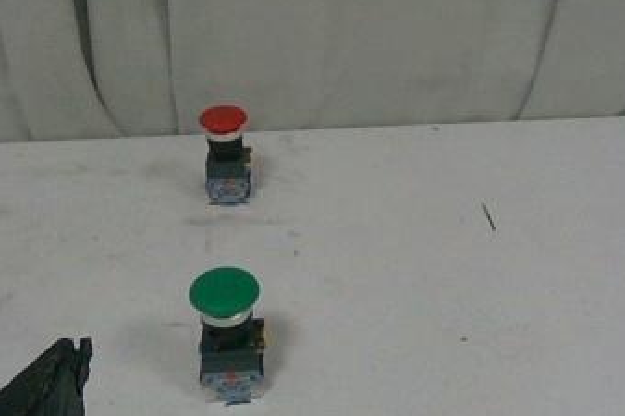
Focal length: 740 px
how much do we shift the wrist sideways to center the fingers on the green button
It comes to 48mm to the left.
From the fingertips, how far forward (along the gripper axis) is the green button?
235mm more.
